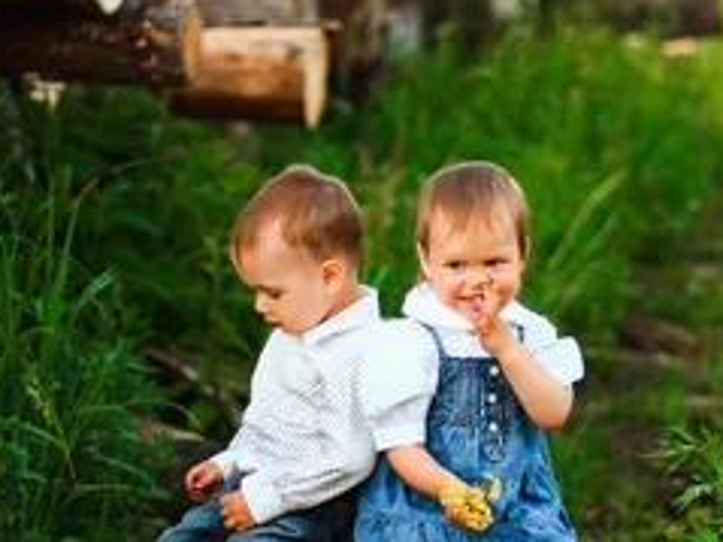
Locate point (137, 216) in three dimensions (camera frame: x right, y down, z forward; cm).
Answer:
(-62, -15, 559)

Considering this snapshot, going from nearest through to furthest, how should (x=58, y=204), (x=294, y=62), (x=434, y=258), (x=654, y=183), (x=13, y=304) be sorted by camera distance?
(x=434, y=258) → (x=13, y=304) → (x=58, y=204) → (x=294, y=62) → (x=654, y=183)

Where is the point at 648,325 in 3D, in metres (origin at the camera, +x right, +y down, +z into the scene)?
(1.00, 0.19, 6.92)

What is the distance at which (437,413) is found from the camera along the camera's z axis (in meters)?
3.41

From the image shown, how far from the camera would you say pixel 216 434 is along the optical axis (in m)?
5.26

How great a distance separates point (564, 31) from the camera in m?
9.60

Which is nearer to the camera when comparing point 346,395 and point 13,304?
point 346,395

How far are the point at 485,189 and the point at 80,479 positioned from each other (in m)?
1.60

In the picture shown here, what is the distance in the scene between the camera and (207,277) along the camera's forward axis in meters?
5.78

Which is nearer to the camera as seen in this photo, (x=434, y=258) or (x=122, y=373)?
(x=434, y=258)

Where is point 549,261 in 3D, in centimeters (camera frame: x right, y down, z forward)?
(65, -3, 688)

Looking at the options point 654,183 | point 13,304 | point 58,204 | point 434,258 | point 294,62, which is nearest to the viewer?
point 434,258

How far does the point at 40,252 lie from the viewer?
5.05 metres

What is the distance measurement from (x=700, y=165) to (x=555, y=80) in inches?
30.1

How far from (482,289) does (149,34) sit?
7.78 ft

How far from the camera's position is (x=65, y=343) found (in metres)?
4.58

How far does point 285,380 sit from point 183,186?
95.6 inches

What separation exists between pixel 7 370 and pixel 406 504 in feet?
4.53

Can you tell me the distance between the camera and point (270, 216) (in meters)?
3.46

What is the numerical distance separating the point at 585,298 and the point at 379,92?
1.86 m

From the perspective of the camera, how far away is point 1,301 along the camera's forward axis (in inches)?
175

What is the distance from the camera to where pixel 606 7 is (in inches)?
462

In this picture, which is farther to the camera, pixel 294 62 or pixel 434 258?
pixel 294 62
